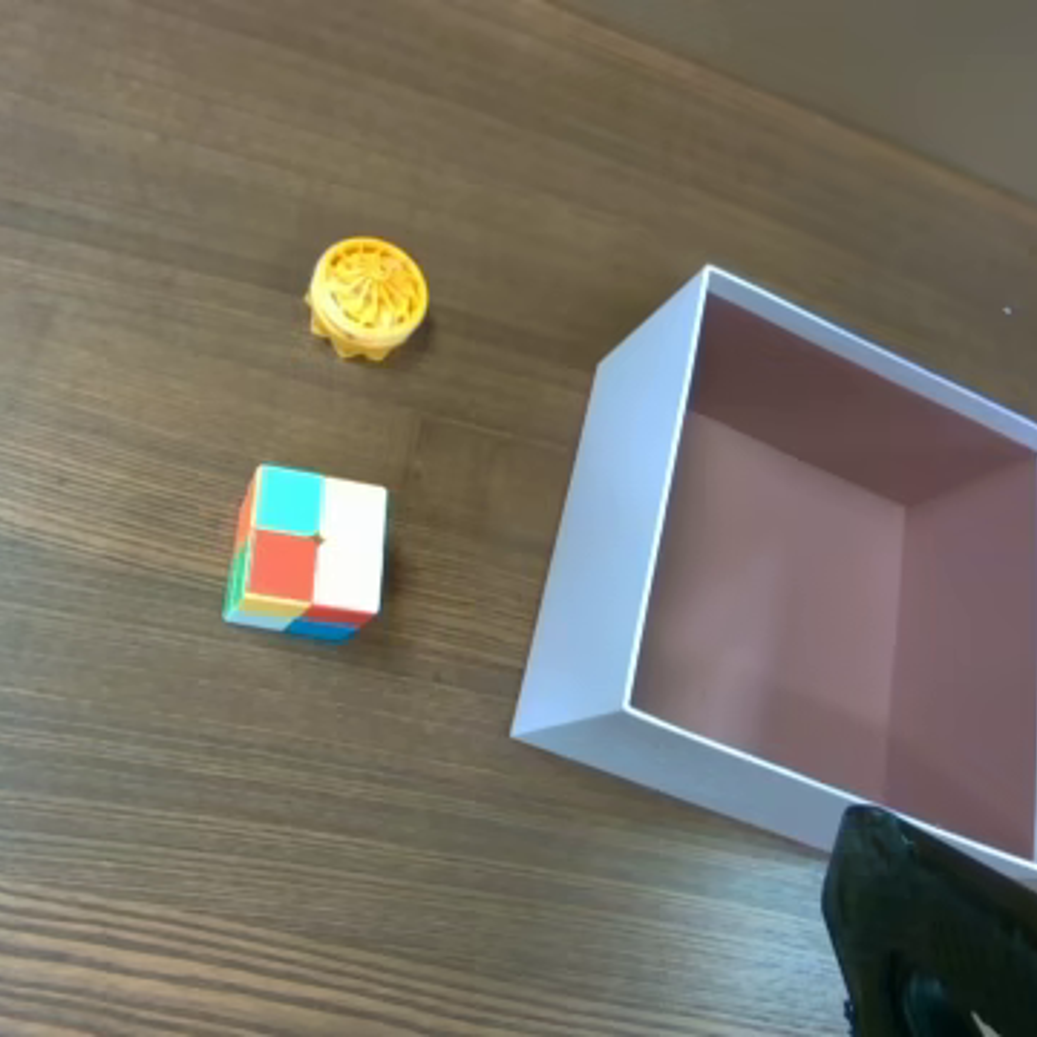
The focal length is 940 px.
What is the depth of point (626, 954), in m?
0.375
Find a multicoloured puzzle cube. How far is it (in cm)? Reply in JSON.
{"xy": [309, 528], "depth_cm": 33.8}
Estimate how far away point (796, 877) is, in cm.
40.6
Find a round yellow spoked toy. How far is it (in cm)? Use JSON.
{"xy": [367, 292], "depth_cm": 40.8}
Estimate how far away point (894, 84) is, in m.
0.546
